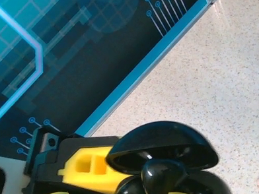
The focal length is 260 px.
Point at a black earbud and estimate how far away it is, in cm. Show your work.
Location: (162, 178)
Endpoints: (142, 168), (173, 189)
Span in the image = sqrt((173 - 142)^2 + (189 - 168)^2) = 37 px
Actual span ≈ 1.3 cm
Depth = focal length * actual span / span in the image = 260 * 1.3 / 37 = 9.1 cm
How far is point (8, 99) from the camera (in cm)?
65.1
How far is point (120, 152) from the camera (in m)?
0.11
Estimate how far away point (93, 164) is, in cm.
13.5
